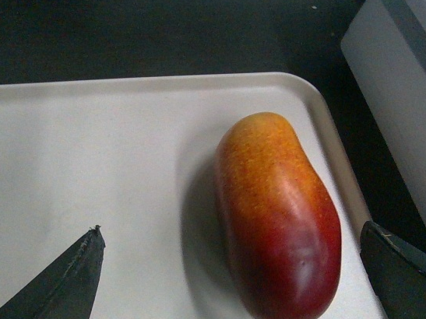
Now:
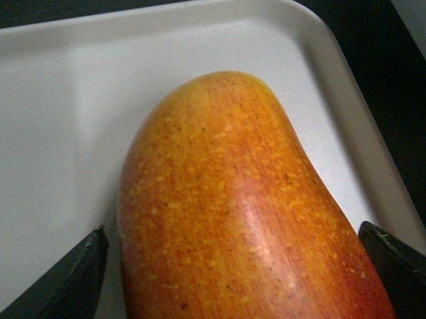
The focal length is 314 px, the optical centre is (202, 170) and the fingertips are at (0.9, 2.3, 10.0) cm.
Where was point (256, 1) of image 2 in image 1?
[281, 76]
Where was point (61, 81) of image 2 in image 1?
[168, 108]
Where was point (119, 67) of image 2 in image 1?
[200, 105]
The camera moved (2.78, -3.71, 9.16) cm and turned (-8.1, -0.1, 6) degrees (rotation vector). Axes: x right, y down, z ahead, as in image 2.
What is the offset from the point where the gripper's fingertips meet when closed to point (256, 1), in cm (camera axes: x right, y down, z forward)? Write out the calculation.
Match in image 1: (281, 76)
Lens distortion: small
Corrected for the turn = (281, 76) rotated by (8.1, 0.1, -6) degrees = (273, 17)
Shift in x = 273 - 256 = 17 px
Pixels from centre = 273 - 202 = 71 px
Depth = (focal length * move right - pixels from centre * move ahead) / shift = (314 * 2.78 - 71 * 9.16) / 17 = (872.92 - 650.36) / 17 = 222.56 / 17 = 13.1 cm
Right of the camera: about 2.3 cm
Down from the camera: about -7.2 cm
From the fingertips = (right, down, depth) - fingertips = (2.3, -7.2, 13.1) - (0.9, 2.3, 10.0) = (1.4, -9.5, 3.1) cm
Between the fingers? no
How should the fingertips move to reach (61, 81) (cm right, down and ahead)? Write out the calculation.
Match in image 1: (168, 108)
Lens distortion: small
Corrected for the turn = (168, 108) rotated by (8.1, 0.1, -6) degrees = (158, 64)
Shift in x = 158 - 61 = 97 px
Pixels from centre = 158 - 202 = -44 px
Depth = (focal length * move right - pixels from centre * move ahead) / shift = (314 * 2.78 - (-44) * 9.16) / 97 = (872.92 - (-403.04)) / 97 = 1275.96 / 97 = 13.2 cm
Right of the camera = (x - centre x) * depth / focal length = (61 - 202) * 13.2 / 314 = -5.9 cm
Down from the camera = (y - centre y) * depth / focal length = (81 - 170) * 13.2 / 314 = -3.7 cm
From the fingertips = (right, down, depth) - fingertips = (-5.9, -3.7, 13.2) - (0.9, 2.3, 10.0) = (-6.8, -6.0, 3.2) cm
Between the fingers? no
